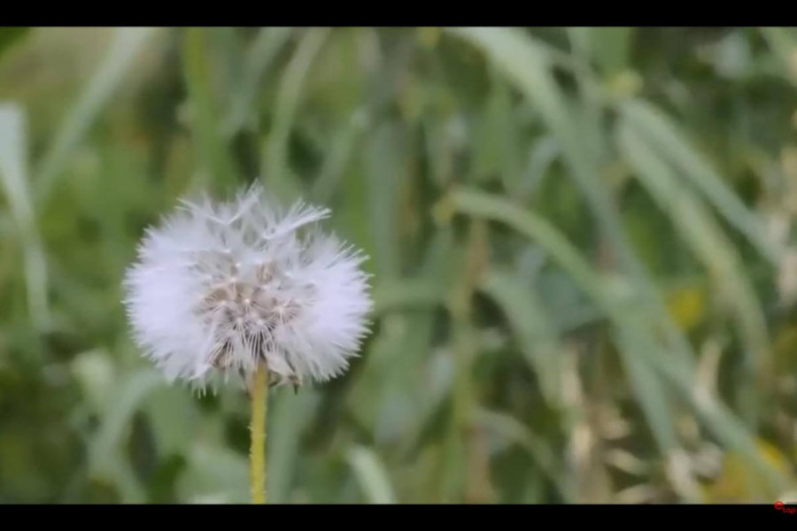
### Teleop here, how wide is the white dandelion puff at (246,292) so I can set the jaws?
4.4 centimetres

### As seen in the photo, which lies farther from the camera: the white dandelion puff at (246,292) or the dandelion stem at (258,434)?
The white dandelion puff

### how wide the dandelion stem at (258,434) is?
0.2 centimetres

